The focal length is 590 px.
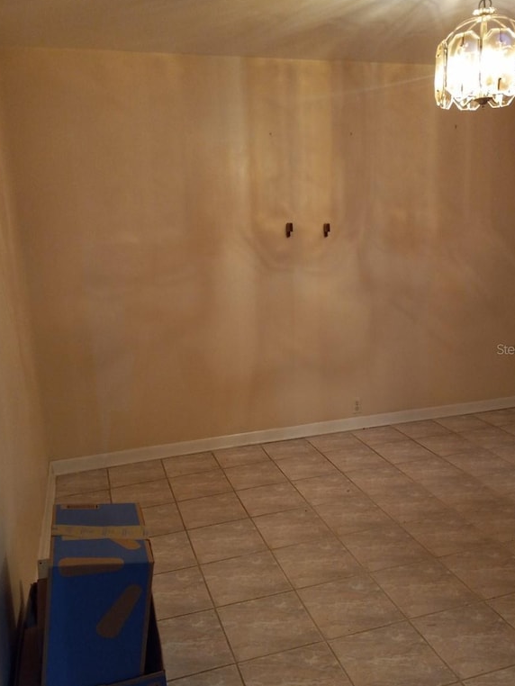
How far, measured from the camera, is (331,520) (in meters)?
3.05

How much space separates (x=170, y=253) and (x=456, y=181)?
213 centimetres

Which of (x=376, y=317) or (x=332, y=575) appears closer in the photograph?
(x=332, y=575)

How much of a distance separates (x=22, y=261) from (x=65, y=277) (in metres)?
0.26

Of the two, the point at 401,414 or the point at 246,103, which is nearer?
the point at 246,103

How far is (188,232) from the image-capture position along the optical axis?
380 cm

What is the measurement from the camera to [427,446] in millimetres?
4002

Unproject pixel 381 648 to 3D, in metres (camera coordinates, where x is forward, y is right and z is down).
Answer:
(2.12, 0.45, 1.10)

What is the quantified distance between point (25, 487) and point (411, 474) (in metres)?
2.19

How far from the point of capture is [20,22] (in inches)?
114

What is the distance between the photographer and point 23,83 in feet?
11.0

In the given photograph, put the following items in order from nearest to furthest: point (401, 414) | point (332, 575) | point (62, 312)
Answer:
point (332, 575) < point (62, 312) < point (401, 414)

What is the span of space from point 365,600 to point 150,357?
2.08 metres

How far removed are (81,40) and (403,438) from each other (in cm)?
318

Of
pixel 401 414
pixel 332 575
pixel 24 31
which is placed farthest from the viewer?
pixel 401 414

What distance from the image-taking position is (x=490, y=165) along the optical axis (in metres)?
4.33

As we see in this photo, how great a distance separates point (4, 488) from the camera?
2006 millimetres

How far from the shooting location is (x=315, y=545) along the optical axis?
2823mm

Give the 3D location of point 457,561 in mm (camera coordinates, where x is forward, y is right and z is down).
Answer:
(2645, 903, 984)

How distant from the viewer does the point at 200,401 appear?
4001mm

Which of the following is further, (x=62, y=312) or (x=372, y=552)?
(x=62, y=312)

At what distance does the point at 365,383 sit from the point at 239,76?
225 cm

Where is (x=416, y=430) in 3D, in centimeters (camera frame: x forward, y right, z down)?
(432, 116, 64)
